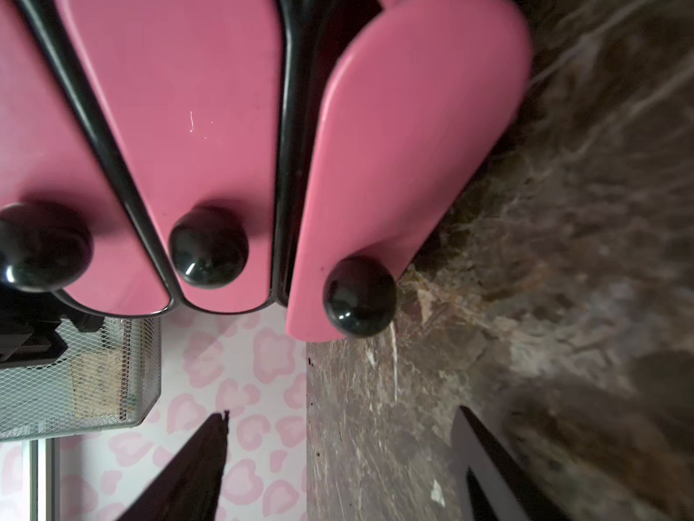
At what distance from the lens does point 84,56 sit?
0.216 feet

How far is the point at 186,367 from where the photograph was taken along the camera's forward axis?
18.74 inches

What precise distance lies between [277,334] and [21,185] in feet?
1.477

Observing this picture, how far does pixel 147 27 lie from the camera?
0.064 m

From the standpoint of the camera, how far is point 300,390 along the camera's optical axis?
0.529 m

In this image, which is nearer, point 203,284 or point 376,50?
point 376,50

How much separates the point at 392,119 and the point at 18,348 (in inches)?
9.05

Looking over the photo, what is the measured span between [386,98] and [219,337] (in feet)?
1.646

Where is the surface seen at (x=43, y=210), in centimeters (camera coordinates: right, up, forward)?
(-10.6, 1.6, 9.5)

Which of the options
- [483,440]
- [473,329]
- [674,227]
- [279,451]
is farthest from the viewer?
[279,451]

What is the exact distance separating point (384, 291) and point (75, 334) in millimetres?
417

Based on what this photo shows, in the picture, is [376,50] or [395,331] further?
[395,331]

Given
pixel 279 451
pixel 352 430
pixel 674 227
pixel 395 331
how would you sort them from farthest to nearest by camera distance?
pixel 279 451 > pixel 352 430 > pixel 395 331 > pixel 674 227

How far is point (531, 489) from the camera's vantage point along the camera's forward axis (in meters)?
0.069

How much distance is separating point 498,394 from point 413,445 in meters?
0.071

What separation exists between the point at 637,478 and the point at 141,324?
0.432 m

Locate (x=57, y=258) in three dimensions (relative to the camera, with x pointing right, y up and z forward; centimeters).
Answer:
(-10.2, 0.1, 9.6)

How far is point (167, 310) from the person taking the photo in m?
0.182

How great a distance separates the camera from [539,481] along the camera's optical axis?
8.6cm

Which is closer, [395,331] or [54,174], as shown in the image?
[54,174]

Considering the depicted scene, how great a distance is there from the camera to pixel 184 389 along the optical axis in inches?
18.74

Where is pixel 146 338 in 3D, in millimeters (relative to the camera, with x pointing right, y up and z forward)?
(-264, -95, 370)

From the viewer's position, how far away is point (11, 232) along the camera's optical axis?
89 millimetres
